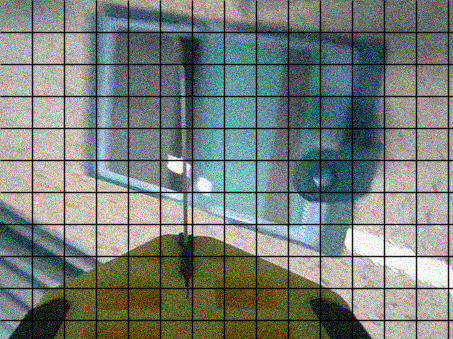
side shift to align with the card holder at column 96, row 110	Left by 5.5 cm.
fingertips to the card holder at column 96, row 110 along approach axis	14.4 cm.
